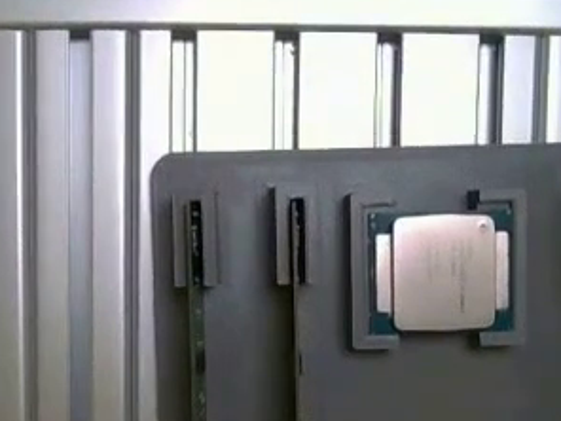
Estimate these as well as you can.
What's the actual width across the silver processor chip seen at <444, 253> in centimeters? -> 3.8 cm
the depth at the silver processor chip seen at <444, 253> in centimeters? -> 27.0 cm
